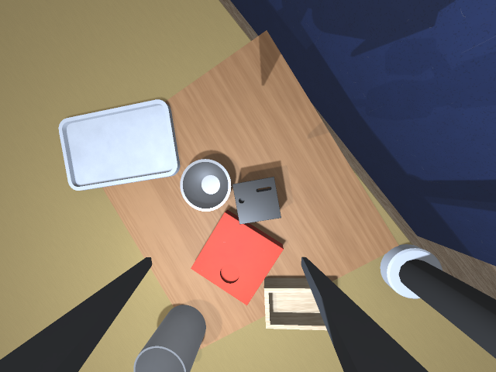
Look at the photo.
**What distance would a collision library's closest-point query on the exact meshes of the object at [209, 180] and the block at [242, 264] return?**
Roughly 14 mm

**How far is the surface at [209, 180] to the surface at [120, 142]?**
Roughly 200 mm

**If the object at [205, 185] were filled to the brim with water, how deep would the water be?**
Roughly 33 mm

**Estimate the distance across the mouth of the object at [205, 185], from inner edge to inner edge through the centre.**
Roughly 84 mm

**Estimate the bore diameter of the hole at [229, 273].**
Roughly 37 mm

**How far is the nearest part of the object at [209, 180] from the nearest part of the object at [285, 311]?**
Roughly 165 mm

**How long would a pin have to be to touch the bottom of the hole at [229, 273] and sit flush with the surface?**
Roughly 7 mm

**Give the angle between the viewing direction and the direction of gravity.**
Roughly 6°

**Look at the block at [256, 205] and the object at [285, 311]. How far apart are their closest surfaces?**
Roughly 125 mm

